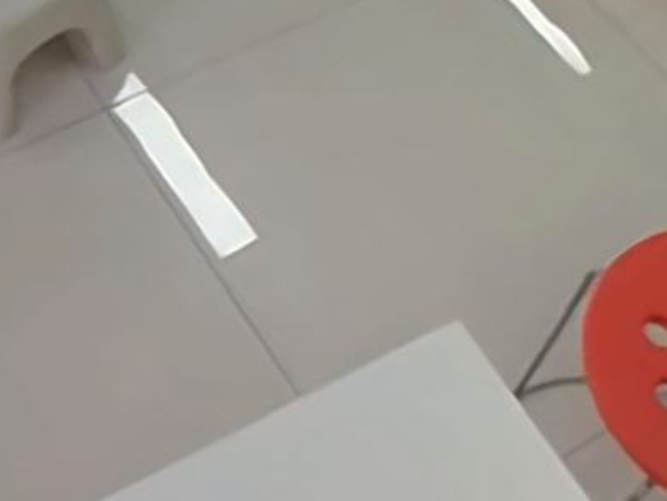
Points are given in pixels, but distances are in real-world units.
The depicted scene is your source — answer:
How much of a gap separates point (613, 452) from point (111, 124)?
84.2 centimetres

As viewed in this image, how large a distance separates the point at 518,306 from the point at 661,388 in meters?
1.00

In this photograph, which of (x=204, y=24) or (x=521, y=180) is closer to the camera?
(x=204, y=24)

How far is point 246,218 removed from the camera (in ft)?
6.30

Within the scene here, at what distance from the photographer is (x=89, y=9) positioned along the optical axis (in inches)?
62.76

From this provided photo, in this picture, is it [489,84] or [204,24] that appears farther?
[489,84]

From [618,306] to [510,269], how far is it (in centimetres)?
98.1

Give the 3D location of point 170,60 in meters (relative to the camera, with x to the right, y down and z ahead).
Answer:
(-0.246, -0.287, 1.701)

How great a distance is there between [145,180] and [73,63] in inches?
8.32

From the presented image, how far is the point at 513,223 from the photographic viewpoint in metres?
2.05

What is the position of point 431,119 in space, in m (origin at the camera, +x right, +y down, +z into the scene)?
(0.165, -0.222, 1.959)

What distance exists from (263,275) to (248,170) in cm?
19.7

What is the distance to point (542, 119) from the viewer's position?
2.01 meters

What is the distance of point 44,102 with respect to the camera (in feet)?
5.36

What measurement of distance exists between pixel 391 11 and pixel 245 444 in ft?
4.06

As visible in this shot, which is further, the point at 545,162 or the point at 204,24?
the point at 545,162

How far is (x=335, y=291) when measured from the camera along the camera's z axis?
201.5 centimetres

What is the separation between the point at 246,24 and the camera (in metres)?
1.72

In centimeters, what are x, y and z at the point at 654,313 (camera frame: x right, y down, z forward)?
(29.9, 5.9, 109.7)

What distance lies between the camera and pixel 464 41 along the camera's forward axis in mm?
1896

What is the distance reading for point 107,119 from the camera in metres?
1.68
